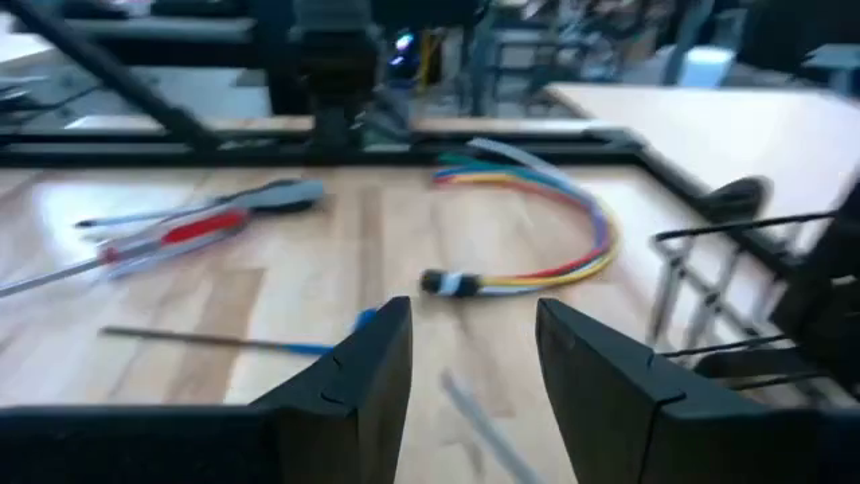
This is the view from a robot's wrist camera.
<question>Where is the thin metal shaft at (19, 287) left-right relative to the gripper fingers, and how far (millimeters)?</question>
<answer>About 297mm to the left, I think.</answer>
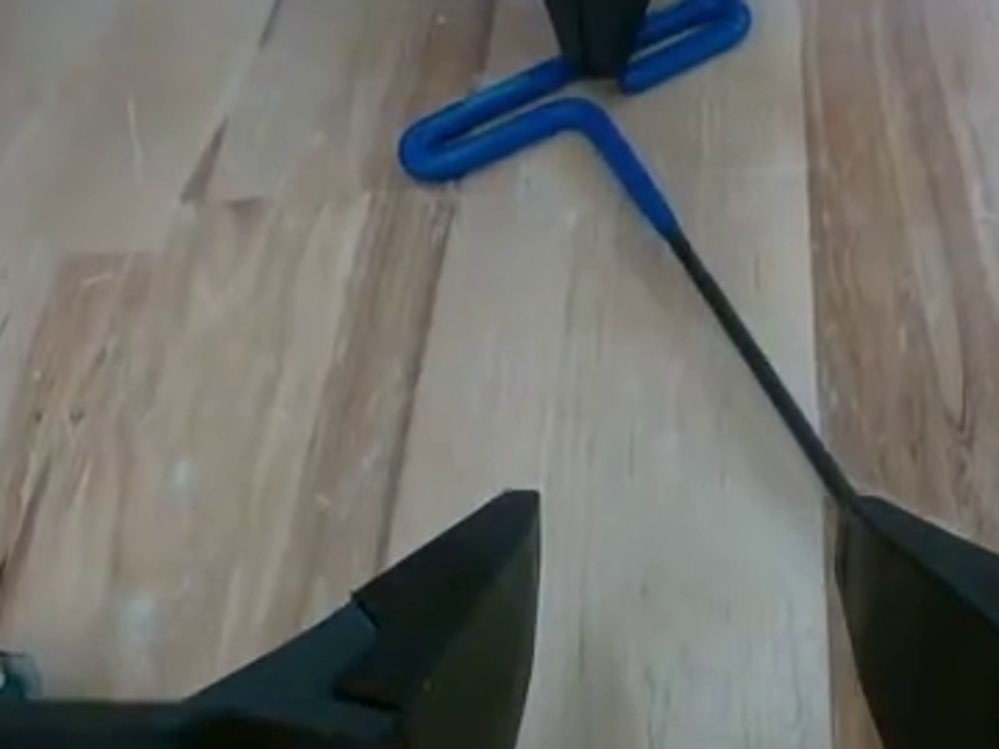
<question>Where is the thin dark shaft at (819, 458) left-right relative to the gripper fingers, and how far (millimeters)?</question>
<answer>About 23mm to the right, I think.</answer>
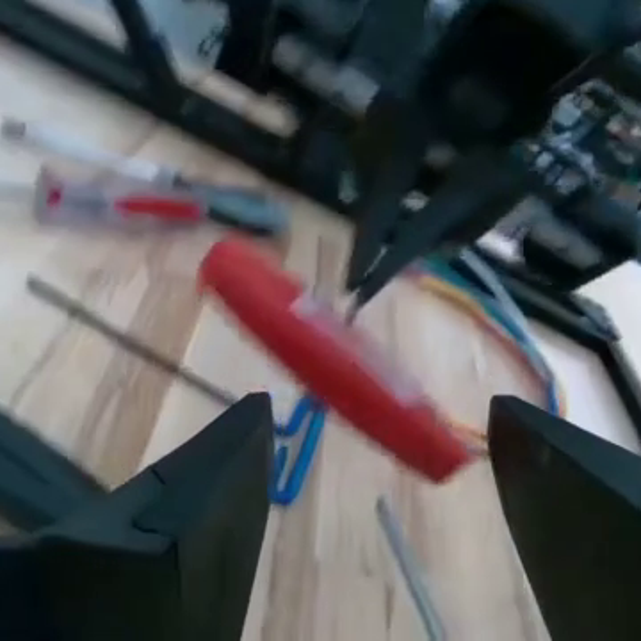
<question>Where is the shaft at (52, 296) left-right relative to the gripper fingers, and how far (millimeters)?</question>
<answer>About 157mm to the left, I think.</answer>
